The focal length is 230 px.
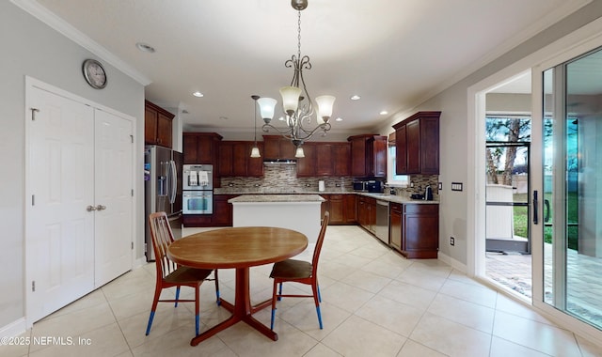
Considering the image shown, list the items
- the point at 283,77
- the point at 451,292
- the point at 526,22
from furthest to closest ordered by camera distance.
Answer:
the point at 283,77 > the point at 451,292 > the point at 526,22

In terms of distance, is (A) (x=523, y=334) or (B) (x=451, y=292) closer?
(A) (x=523, y=334)

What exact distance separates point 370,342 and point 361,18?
2698mm

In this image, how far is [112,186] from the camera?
2.79 metres

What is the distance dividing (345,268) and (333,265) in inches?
7.6

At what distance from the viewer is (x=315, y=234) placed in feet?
13.5

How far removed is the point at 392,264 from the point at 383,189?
2.82 m

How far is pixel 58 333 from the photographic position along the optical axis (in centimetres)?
184

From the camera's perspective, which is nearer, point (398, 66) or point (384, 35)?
point (384, 35)

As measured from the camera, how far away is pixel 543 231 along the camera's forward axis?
7.01 ft

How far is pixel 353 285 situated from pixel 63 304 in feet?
9.83

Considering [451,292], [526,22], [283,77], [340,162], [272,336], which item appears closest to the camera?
[272,336]

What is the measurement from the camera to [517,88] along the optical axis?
3.48 metres

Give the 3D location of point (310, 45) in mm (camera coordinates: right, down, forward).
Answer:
(106, -1425, 2426)

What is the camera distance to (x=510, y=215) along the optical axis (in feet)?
12.7

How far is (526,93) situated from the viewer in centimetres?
367

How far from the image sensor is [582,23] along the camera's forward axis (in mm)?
1826

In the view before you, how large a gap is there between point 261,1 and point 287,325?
2702 millimetres

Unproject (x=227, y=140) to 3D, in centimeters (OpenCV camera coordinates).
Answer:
(-209, -108, 640)

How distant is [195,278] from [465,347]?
2153 mm

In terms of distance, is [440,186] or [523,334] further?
[440,186]

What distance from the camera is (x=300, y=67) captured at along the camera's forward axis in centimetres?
220

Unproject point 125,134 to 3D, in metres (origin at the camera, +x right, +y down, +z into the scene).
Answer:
(-2.32, -0.58, 2.99)
